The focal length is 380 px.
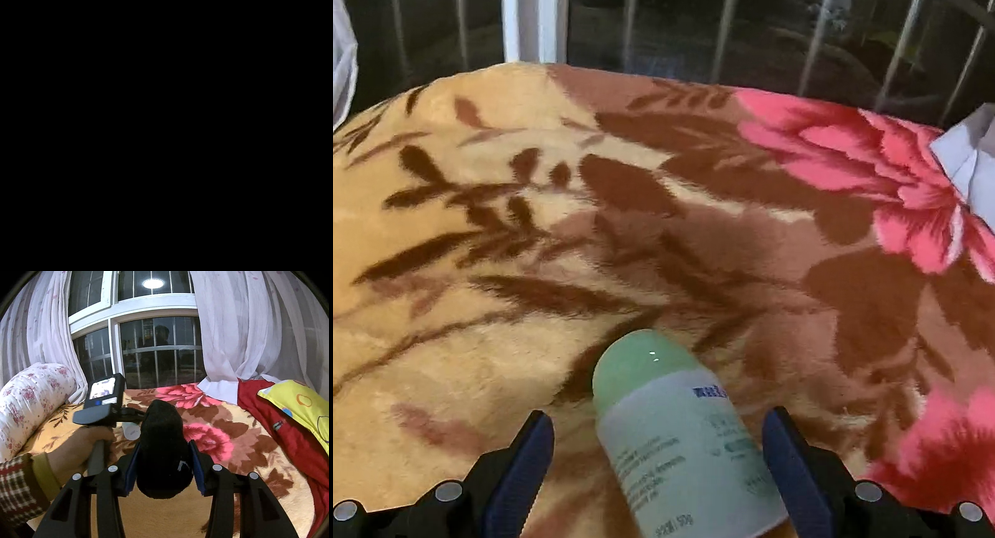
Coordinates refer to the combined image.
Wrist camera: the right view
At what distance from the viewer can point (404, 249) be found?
186 millimetres

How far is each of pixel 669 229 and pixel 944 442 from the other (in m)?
0.192

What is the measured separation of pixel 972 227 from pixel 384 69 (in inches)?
29.23

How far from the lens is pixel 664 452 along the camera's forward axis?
97 mm

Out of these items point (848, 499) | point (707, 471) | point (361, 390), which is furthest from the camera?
point (361, 390)

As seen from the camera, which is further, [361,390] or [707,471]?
[361,390]

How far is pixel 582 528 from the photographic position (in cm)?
11.0

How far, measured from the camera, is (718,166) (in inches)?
10.20

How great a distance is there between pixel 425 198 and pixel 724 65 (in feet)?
1.213

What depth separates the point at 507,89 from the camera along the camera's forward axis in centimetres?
27.5

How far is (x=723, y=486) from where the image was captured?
0.089 m

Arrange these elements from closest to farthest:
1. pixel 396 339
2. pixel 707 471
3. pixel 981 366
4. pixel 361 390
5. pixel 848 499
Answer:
1. pixel 848 499
2. pixel 707 471
3. pixel 361 390
4. pixel 396 339
5. pixel 981 366

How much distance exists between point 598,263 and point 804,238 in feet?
0.409

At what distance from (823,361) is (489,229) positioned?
0.190m

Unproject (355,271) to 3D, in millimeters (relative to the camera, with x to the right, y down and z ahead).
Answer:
(-181, -6, 173)

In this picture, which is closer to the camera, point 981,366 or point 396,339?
point 396,339

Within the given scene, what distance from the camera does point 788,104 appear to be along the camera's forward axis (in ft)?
1.059

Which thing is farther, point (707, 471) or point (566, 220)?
point (566, 220)

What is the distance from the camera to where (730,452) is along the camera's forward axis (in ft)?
0.319

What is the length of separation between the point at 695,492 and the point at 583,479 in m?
0.054

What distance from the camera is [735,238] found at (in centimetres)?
21.9

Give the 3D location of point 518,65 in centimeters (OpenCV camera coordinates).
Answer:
(-12.2, -18.0, 28.1)

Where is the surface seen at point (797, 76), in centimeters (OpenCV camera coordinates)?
(16.5, -24.7, 41.9)
